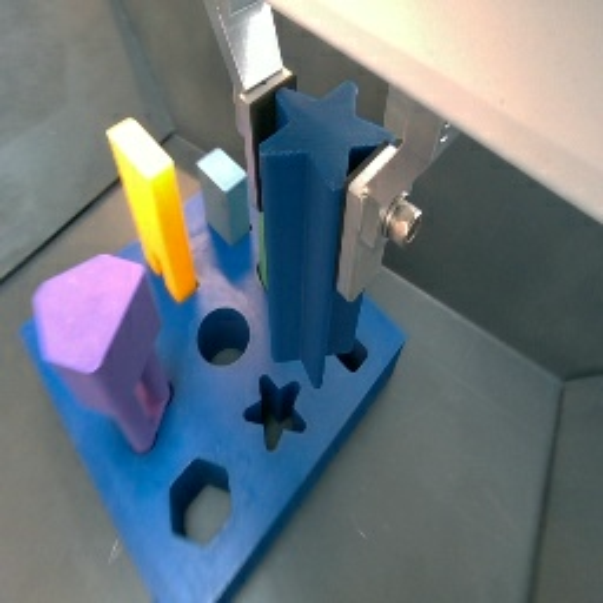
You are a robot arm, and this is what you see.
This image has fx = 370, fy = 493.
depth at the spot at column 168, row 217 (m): 0.264
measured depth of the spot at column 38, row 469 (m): 0.297
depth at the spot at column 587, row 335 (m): 0.321
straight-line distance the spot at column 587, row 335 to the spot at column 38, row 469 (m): 0.475
